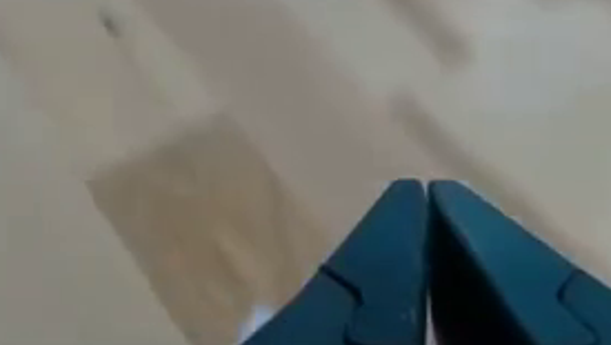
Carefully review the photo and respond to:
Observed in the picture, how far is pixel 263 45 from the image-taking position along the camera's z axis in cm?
24.0

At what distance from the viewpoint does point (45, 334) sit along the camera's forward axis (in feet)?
0.608

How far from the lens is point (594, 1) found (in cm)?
26.7

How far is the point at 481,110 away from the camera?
0.767 ft

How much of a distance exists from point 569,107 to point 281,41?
0.330ft

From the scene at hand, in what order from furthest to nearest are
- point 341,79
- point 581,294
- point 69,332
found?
point 341,79
point 69,332
point 581,294

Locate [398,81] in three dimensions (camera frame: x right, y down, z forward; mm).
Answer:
(31, -30, 237)

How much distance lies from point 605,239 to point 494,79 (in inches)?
2.55

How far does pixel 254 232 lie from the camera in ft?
0.669

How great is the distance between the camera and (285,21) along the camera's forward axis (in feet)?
0.809

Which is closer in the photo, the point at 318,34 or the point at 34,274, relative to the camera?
the point at 34,274

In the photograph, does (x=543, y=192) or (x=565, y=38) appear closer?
(x=543, y=192)

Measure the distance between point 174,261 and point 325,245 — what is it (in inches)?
1.60

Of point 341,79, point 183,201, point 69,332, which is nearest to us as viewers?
point 69,332

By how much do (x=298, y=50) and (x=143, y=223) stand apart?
0.256ft

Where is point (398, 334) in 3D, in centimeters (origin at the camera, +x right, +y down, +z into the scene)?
(0.8, 1.4, 6.3)

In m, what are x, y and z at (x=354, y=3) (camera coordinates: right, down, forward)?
(0.018, -0.061, 0.254)

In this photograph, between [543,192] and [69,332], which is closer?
[69,332]

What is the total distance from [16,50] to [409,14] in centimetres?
13.1

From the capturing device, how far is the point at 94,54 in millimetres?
232

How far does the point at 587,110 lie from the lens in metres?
0.237

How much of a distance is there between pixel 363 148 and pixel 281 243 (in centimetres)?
4.1

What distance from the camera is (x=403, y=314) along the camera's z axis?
67mm
